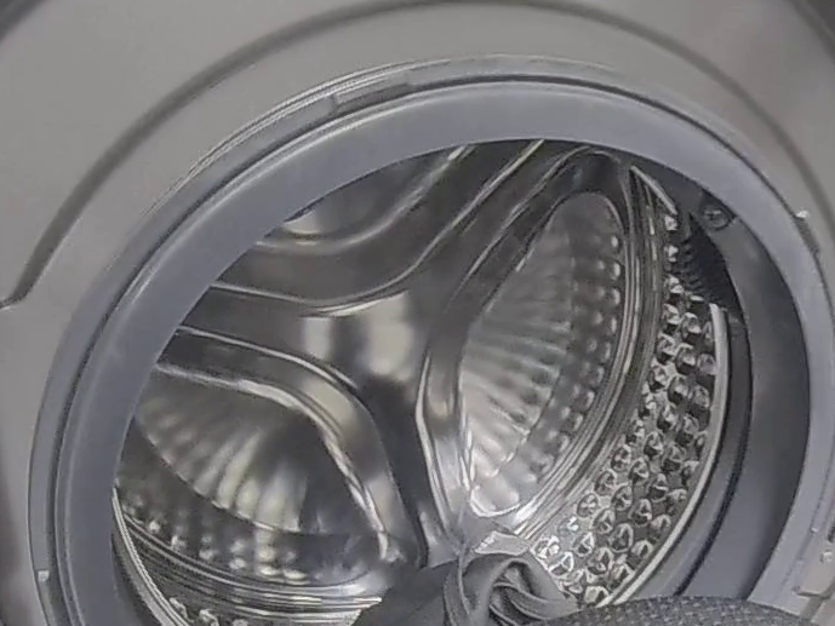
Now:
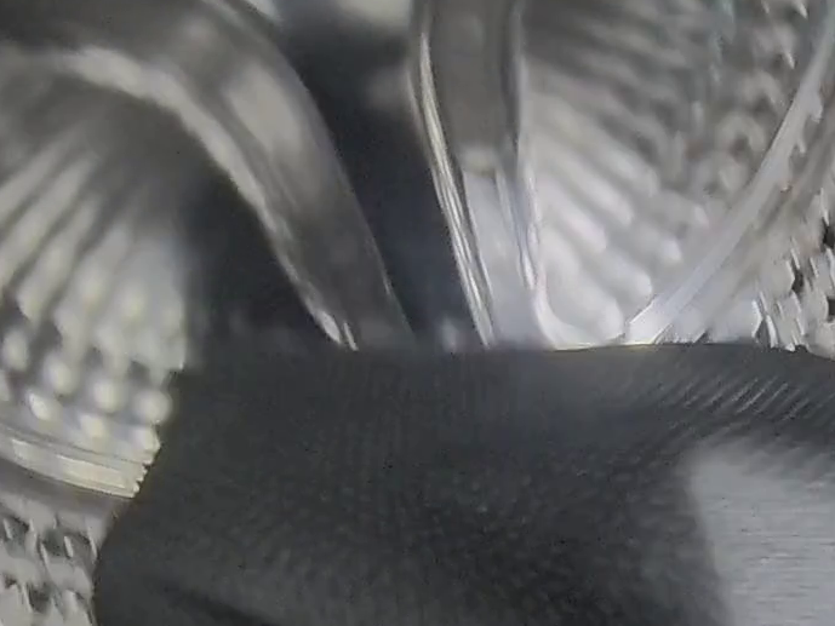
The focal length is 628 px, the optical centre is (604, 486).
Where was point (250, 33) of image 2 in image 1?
[331, 378]
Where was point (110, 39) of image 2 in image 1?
[268, 376]
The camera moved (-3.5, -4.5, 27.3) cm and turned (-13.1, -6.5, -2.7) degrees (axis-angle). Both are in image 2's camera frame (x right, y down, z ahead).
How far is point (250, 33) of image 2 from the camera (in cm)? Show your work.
Match in image 1: (331, 378)
Lens distortion: too large to triangulate
Depth by eye ≈ 15.5 cm
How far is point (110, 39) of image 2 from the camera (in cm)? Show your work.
Match in image 1: (268, 376)
Lens distortion: too large to triangulate
Depth by eye ≈ 13.7 cm
